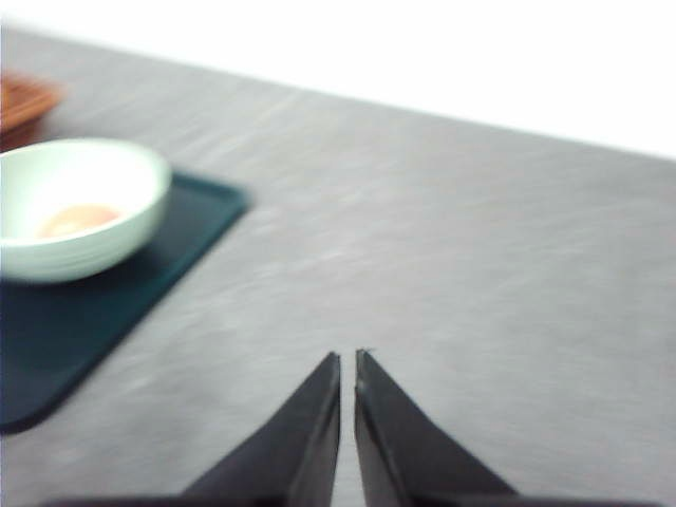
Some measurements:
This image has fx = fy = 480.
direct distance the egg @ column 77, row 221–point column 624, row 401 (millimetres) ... 404
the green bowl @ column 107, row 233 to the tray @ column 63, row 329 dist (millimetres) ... 67
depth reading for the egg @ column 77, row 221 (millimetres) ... 363
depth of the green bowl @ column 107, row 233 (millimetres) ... 292
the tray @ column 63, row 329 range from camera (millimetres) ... 299
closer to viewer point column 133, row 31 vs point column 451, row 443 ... point column 451, row 443
